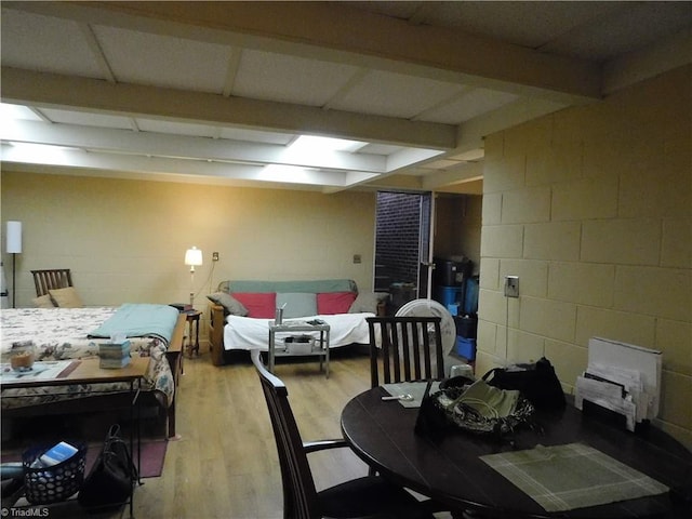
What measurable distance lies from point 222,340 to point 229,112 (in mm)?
2948

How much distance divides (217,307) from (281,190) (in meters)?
1.86

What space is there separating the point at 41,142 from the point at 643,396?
4.00 meters

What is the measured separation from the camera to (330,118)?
2529 millimetres

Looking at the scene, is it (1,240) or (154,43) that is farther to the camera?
(1,240)

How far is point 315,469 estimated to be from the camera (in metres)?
2.49

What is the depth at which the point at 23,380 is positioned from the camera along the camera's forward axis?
2006 mm

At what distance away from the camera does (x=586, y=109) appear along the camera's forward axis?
76.0 inches

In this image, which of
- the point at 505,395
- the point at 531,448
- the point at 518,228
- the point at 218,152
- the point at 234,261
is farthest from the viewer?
the point at 234,261

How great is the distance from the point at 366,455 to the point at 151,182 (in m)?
4.90

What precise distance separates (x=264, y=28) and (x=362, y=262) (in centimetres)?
480

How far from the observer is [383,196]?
6.11 meters

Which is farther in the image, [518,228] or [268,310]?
[268,310]

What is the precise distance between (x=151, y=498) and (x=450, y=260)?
462 centimetres

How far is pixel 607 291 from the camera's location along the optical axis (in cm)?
182

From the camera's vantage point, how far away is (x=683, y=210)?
1.53m

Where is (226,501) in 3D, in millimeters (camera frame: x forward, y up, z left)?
(2180, -1275, 630)

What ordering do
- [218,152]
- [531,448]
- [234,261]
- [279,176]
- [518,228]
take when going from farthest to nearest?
[234,261], [279,176], [218,152], [518,228], [531,448]

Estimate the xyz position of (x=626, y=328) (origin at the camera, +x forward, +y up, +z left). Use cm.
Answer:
(174, -29, -118)

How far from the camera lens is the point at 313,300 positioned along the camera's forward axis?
5.44m

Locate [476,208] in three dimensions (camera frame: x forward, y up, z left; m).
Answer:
(5.96, 0.74, -1.88)

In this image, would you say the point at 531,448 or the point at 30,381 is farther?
the point at 30,381

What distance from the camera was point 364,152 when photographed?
3.76 meters
